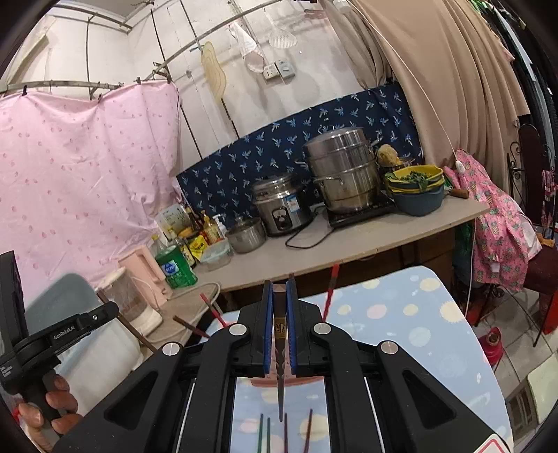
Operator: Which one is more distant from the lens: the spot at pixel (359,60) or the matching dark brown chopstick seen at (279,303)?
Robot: The spot at pixel (359,60).
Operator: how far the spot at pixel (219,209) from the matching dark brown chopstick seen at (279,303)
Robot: 129.4 centimetres.
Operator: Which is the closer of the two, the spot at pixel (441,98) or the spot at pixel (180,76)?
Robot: The spot at pixel (441,98).
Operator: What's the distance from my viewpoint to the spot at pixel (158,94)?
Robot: 96.9 centimetres.
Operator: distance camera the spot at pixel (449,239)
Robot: 67.3 centimetres.
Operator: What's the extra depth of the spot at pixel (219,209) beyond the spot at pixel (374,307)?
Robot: 88.1 centimetres.
